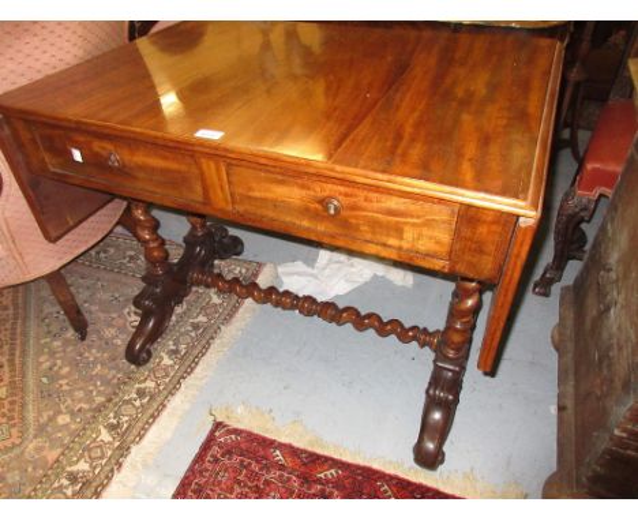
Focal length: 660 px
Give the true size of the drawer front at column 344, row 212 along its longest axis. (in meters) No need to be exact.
Around 0.4 m long.

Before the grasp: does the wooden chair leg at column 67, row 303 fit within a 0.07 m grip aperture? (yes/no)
Yes.

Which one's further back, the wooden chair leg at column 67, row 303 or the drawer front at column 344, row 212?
It would be the wooden chair leg.

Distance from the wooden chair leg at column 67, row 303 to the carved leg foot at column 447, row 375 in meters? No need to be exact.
Roughly 1.1 m in a straight line.

